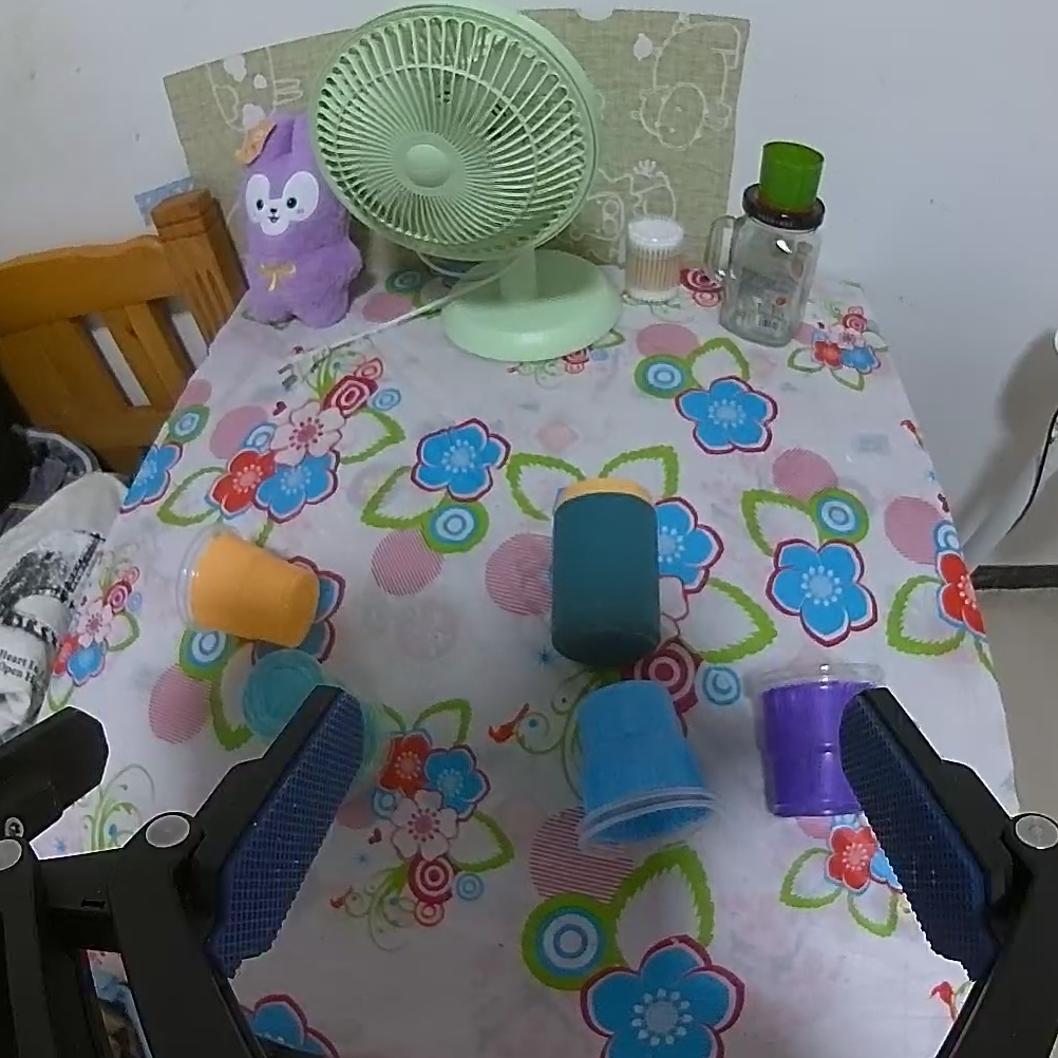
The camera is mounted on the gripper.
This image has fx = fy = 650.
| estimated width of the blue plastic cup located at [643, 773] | 6 cm |
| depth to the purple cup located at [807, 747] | 32 cm |
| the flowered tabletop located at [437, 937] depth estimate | 30 cm |
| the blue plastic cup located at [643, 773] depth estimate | 30 cm |
